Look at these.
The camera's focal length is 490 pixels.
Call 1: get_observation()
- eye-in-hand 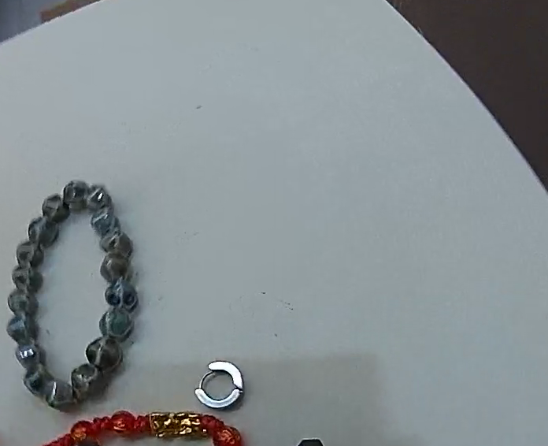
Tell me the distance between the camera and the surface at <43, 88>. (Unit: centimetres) That's 21 centimetres.
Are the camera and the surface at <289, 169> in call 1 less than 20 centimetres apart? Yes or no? yes
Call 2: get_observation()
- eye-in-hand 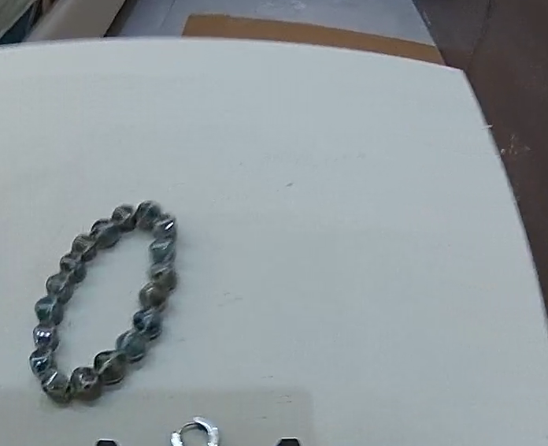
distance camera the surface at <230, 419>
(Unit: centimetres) About 14 centimetres from the camera.
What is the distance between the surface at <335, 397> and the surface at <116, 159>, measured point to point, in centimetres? I'd say 14 centimetres.
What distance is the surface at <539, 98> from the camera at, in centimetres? Close to 73 centimetres.
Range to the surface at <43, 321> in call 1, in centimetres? It's 14 centimetres away.
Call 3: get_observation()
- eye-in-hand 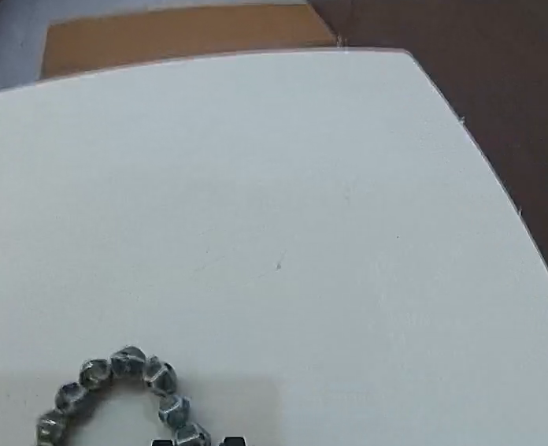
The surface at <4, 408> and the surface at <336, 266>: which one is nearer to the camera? Closer: the surface at <4, 408>
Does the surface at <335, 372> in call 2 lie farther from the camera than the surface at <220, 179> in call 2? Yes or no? no
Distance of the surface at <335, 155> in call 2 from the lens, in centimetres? It's 22 centimetres away.
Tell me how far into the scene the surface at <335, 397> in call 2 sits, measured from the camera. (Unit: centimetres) Roughly 14 centimetres from the viewpoint.
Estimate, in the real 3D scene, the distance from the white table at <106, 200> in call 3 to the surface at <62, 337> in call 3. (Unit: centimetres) It's about 5 centimetres.
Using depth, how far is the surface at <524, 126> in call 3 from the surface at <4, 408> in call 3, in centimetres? About 66 centimetres.
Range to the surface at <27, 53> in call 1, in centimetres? The surface at <27, 53> in call 1 sits about 23 centimetres away.
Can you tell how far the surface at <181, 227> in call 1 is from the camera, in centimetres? 16 centimetres, roughly.
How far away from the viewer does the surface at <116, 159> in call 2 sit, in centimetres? Looks like 21 centimetres.
